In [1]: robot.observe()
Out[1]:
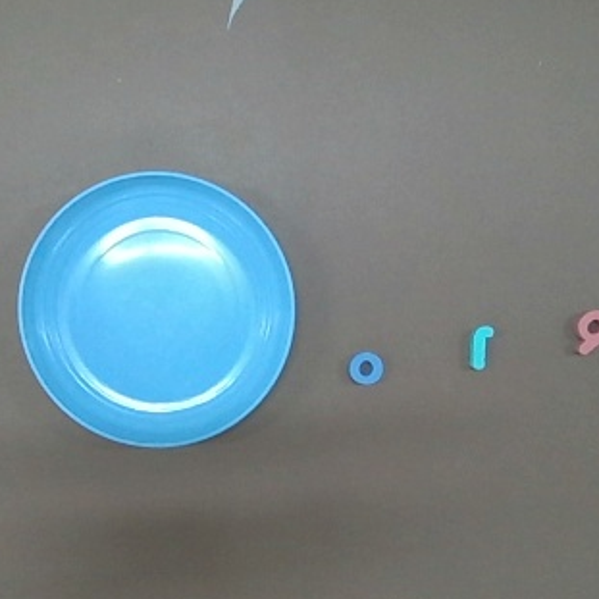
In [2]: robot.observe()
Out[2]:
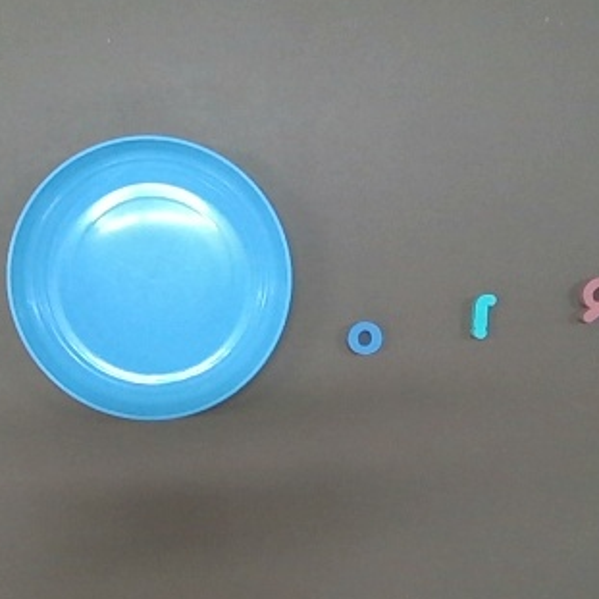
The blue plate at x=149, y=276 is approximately 198 millimetres in width.
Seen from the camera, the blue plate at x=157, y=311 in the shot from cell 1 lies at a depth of 553 millimetres.
